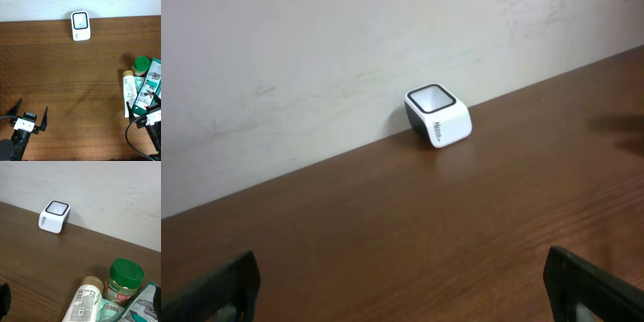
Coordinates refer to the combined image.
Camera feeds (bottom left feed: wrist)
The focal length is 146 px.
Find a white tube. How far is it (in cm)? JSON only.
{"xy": [82, 304], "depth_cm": 24.5}
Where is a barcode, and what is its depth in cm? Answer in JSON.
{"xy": [110, 307], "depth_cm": 26.6}
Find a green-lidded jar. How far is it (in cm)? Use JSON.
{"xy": [125, 281], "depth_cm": 26.7}
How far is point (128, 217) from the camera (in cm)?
58.1
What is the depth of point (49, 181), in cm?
61.6
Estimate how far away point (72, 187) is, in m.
0.598
